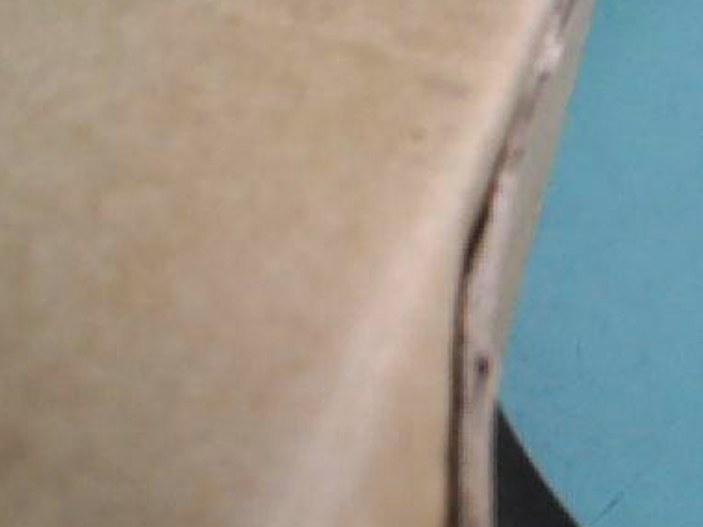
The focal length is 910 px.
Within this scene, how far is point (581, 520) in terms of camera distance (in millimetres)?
313

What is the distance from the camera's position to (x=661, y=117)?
0.361m

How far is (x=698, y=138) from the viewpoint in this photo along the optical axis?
358mm

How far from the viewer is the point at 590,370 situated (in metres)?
0.329

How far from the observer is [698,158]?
0.355 metres

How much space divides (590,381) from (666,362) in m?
0.029

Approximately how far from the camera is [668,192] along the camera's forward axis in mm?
351

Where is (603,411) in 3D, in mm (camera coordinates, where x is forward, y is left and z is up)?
(324, -90, -53)

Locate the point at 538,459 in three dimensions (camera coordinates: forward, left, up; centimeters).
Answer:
(31.9, -6.5, -6.8)

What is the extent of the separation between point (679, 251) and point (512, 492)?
0.896ft

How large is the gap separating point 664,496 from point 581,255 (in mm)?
90

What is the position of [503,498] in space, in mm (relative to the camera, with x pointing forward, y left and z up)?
(93, -15, -24)

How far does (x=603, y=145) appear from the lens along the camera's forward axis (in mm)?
357

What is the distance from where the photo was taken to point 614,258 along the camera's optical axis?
0.342m

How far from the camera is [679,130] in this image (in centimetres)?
35.9
